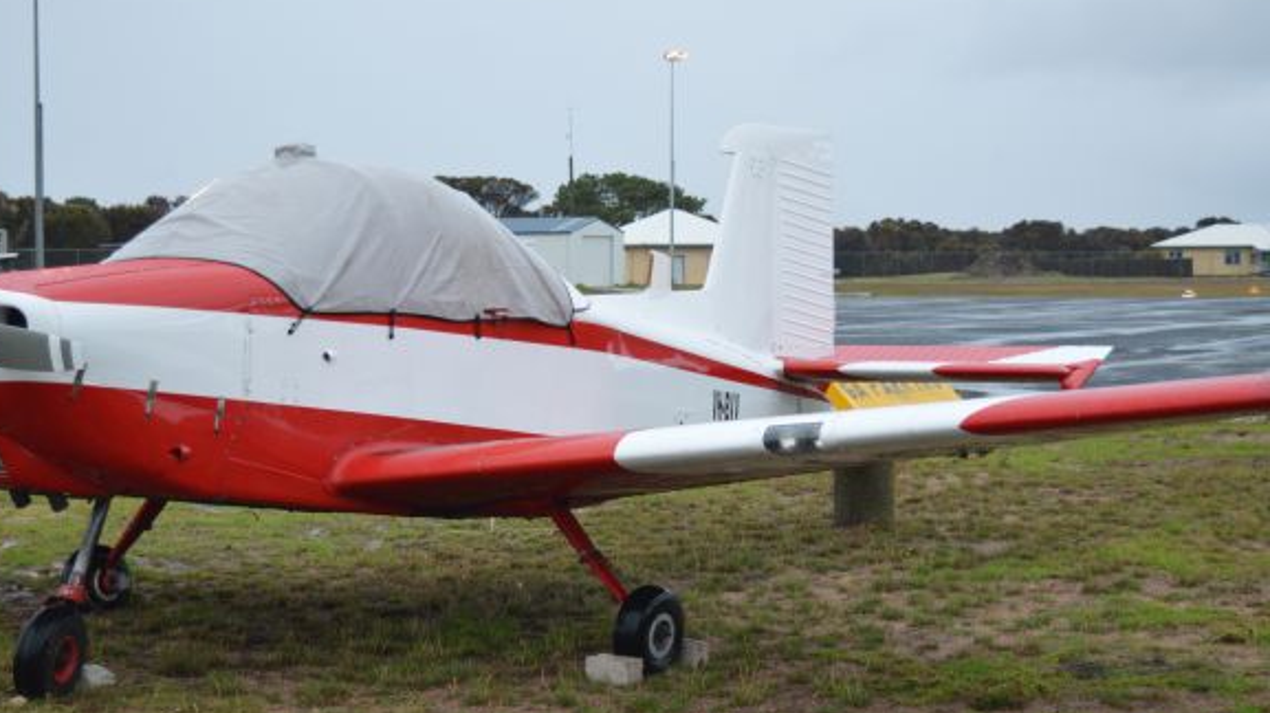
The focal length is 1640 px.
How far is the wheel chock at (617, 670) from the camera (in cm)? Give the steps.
Edge pixels: (583, 665), (644, 674)
Real size ≈ 25.4 cm
Apparent size = √((644 - 583)² + (674 - 665)²) = 62 px
Distance from the camera = focal length · real size / apparent size = 1640 · 25.4 / 62 = 671.9 cm
